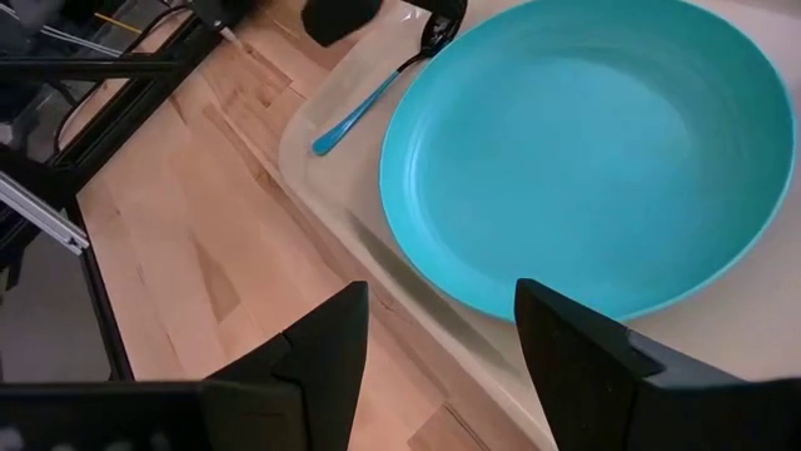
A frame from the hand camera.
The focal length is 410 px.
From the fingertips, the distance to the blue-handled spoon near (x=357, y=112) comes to 321 mm.
